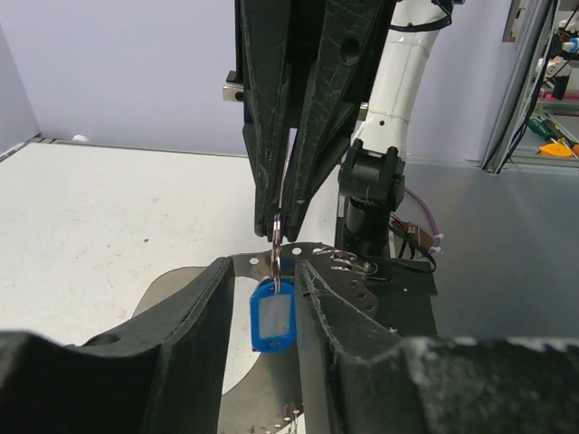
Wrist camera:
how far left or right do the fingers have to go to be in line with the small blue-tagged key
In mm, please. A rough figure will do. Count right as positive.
+3
